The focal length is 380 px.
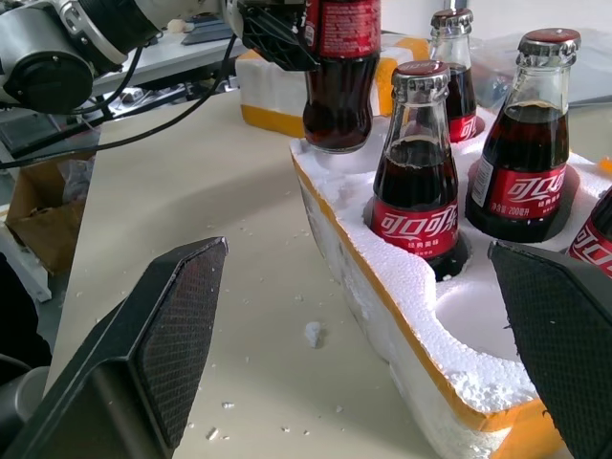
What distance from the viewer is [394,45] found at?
1.650ft

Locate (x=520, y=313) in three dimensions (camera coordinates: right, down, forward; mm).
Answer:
(50, 19, 87)

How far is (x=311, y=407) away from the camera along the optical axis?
24.1cm

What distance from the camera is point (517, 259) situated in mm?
88

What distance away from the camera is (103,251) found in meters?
0.401

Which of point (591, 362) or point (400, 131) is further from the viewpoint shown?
point (400, 131)

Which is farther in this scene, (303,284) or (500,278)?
(303,284)

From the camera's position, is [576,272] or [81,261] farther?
[81,261]

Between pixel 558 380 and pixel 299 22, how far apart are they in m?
0.258

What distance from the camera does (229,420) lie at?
24.3 centimetres

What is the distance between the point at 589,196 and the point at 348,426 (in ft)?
0.656

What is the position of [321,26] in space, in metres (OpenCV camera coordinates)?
(0.011, -0.129, 0.239)

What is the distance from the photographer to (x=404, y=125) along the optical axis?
0.639ft

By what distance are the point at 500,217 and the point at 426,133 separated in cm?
9.0

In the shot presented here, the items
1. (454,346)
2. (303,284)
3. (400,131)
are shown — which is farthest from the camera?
(303,284)

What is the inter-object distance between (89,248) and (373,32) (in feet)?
1.172

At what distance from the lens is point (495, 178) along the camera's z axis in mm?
234

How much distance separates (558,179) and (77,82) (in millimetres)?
355

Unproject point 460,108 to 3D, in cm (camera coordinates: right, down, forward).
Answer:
(12.0, -9.3, 28.9)

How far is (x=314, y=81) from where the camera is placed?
0.264m

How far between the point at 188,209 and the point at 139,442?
1.298 ft

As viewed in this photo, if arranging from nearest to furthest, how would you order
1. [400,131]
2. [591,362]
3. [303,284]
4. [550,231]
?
1. [591,362]
2. [400,131]
3. [550,231]
4. [303,284]

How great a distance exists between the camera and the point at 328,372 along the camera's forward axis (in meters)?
0.258
